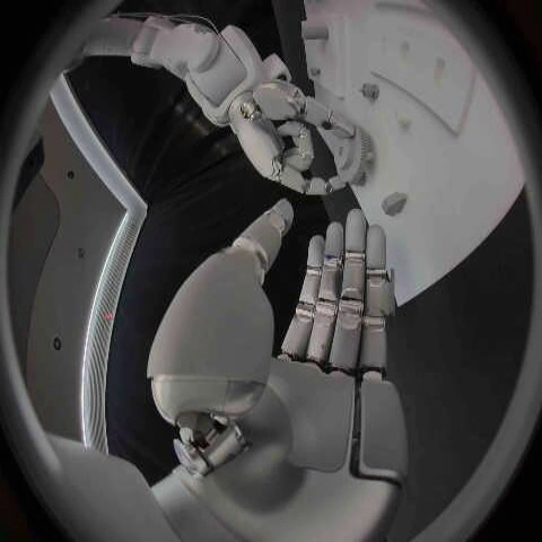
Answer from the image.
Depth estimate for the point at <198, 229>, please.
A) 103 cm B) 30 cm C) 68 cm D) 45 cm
A

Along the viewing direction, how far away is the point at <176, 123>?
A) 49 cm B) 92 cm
B

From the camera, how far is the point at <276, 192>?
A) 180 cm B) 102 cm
B

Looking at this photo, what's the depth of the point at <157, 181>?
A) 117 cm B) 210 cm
A

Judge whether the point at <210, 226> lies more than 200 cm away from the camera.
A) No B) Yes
A

